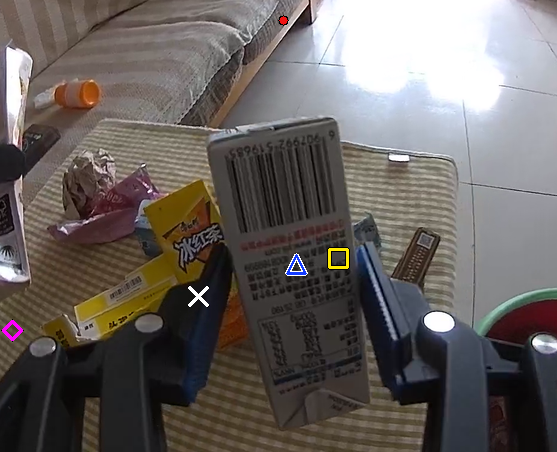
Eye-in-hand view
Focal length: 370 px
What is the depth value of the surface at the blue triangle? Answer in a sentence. Measured from the camera, the surface at the blue triangle is 10.4 cm away.
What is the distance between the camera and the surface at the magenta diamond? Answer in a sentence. The surface at the magenta diamond sits 32.9 cm from the camera.
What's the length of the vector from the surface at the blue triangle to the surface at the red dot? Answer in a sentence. In the real scene, the surface at the blue triangle and the surface at the red dot are separated by 135.1 cm, point to point.
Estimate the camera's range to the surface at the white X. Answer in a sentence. The estimated depth of the surface at the white X from the camera is 9.3 cm.
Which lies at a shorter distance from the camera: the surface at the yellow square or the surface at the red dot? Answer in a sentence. Comparing the surface at the yellow square and the surface at the red dot, the smaller distance from the camera belongs to the surface at the yellow square.
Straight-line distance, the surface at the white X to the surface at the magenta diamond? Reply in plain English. Straight-line distance, the surface at the white X to the surface at the magenta diamond: 38.2 cm.
